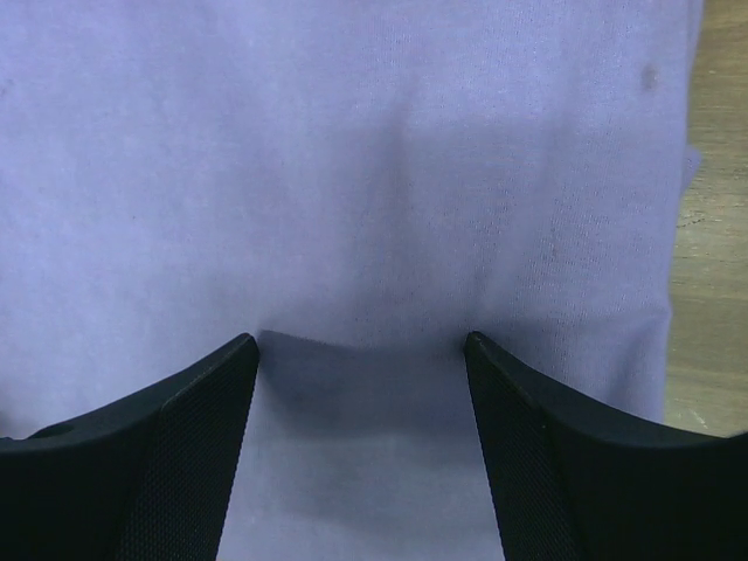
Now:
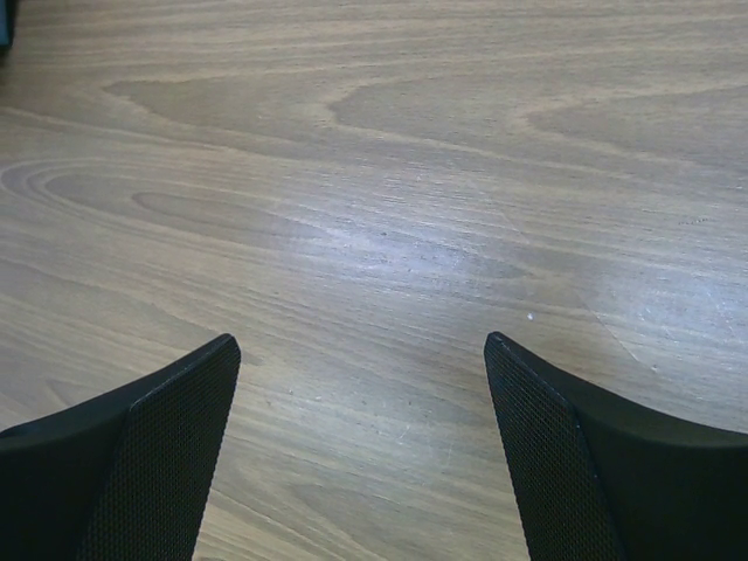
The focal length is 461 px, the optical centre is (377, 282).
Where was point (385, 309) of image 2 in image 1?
hidden
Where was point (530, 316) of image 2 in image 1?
hidden
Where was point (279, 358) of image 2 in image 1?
hidden
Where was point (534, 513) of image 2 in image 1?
on the gripper
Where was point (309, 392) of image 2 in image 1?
hidden
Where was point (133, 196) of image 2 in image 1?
out of view
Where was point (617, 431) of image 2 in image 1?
on the gripper
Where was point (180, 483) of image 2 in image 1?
on the gripper
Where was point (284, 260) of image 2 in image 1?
hidden
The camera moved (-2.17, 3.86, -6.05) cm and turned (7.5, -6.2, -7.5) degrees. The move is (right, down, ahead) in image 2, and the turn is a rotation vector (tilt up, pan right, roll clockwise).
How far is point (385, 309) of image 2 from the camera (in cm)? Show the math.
Same point in image 1: hidden, so can't triangulate
Depth by eye: about 24.0 cm
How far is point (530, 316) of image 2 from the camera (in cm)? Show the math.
Same point in image 1: hidden, so can't triangulate
Depth by eye: about 21.3 cm
